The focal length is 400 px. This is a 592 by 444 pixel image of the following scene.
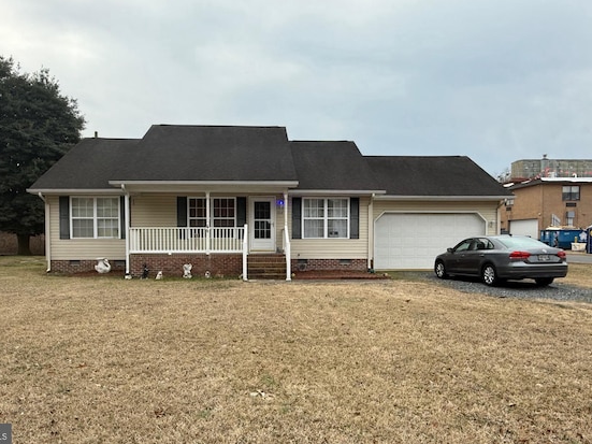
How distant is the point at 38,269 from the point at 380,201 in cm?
1324

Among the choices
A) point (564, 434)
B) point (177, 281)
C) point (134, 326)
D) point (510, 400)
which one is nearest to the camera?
point (564, 434)

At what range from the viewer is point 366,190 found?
44.5 feet

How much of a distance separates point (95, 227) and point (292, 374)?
39.0ft

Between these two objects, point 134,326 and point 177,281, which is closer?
point 134,326

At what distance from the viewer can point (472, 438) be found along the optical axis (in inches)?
117

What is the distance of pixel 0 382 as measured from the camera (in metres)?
3.79

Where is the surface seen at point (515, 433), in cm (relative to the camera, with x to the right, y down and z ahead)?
(165, 159, 304)

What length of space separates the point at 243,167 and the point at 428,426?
35.6ft

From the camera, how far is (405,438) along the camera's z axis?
2.93 m

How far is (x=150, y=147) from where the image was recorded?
13974 mm

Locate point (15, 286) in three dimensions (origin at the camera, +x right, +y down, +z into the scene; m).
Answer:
(-7.20, 1.65, 9.93)

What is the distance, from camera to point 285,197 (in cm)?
1289

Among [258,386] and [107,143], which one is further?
[107,143]

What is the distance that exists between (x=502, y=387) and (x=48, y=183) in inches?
561

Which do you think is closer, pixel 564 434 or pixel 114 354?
pixel 564 434

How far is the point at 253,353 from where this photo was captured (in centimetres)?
478

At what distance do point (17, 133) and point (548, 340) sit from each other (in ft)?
88.2

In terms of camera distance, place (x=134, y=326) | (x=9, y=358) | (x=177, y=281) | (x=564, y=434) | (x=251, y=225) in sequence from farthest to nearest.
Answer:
(x=251, y=225), (x=177, y=281), (x=134, y=326), (x=9, y=358), (x=564, y=434)

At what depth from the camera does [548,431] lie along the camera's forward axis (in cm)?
308

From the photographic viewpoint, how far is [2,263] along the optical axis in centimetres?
1711

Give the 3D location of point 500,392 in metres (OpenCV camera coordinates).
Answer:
(1.90, 1.59, 3.75)

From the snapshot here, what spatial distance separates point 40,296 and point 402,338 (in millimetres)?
7697
